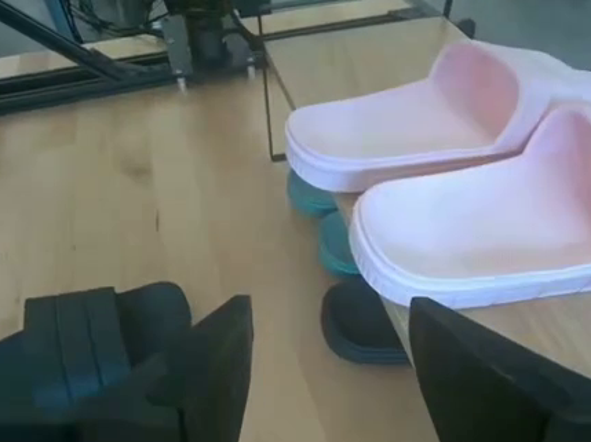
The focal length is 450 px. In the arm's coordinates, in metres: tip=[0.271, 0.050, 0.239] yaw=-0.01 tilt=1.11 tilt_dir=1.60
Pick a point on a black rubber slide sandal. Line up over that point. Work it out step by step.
Black rubber slide sandal: pixel (361, 338)
Spot straight below the gripper: below the image
Error right in the image ≈ 0.029 m
Error up in the image ≈ 0.130 m
Image right, in the arm's axes = (cos(yaw), sin(yaw)) = (cos(-0.01), sin(-0.01)) = (1.000, -0.010)
Image up, in the arm's axes = (-sin(yaw), cos(yaw)) = (0.010, 1.000)
Move = error right · image right + error up · image up = 0.029 · (1.000, -0.010) + 0.130 · (0.010, 1.000) = (0.030, 0.130) m
Goal = tip + move = (0.271, 0.050) + (0.030, 0.130) = (0.301, 0.180) m
Length of the move = √(0.030² + 0.130²) = 0.133 m
Lined up before the move (within 0.02 m)? 0.133 ≥ 0.02, so no
